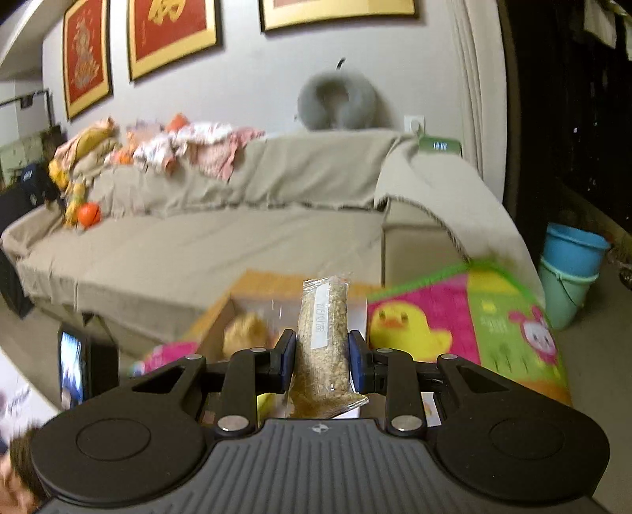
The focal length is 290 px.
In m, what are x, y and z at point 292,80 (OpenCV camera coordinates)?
(-0.123, -0.818, 1.100)

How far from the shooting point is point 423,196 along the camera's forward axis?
1.658 ft

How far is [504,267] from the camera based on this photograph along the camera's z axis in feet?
1.407

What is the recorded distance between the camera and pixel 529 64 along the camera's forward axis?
1.589ft

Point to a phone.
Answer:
(72, 368)

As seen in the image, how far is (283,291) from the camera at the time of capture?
1.741 ft

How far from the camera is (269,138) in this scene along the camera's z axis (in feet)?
3.485

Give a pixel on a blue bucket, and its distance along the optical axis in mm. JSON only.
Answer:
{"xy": [573, 253], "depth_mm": 794}

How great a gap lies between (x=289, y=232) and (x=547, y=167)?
32.32 inches

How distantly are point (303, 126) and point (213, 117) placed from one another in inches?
19.14

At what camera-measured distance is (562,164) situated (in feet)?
2.079

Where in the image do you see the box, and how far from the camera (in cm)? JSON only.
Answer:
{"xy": [221, 320], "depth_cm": 36.9}

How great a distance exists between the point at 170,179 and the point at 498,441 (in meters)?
1.476

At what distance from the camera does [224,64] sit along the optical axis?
1.115 meters

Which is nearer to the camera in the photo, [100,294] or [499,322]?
[499,322]

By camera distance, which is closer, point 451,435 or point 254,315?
point 451,435

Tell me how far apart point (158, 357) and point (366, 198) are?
0.858 m

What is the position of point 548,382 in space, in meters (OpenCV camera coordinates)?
(0.304, 0.153, 0.283)

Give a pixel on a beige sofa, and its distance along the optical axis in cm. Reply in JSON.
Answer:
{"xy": [221, 253], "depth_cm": 81.6}

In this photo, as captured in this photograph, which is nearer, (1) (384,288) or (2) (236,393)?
(2) (236,393)

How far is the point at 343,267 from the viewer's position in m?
0.714
